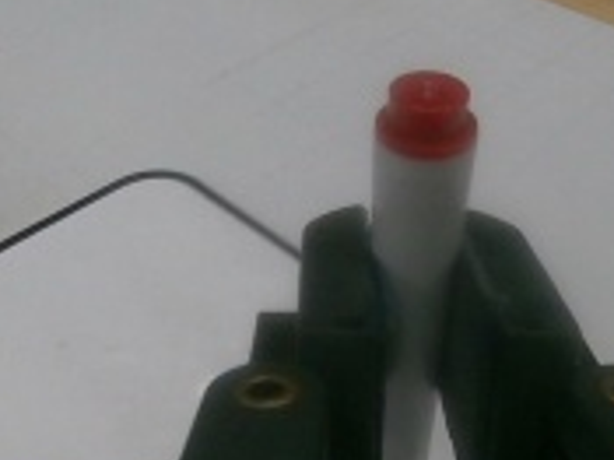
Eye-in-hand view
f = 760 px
> Find the distance between the surface at <1, 82> and the camera.
30.4 cm.
> Distance of the surface at <317, 68> from camera < 43 cm? Yes or no?
Yes.
> Depth of the surface at <601, 121> from the viewer?
28.9 cm.
> Hey, which is nearer the camera, the surface at <531, 454> or the surface at <285, 237>?
The surface at <531, 454>.
> What depth would a depth sensor at the camera report for the surface at <335, 380>?
7.8 cm.
> Could you estimate how far the surface at <324, 268> is from the camera?
8.9 cm.
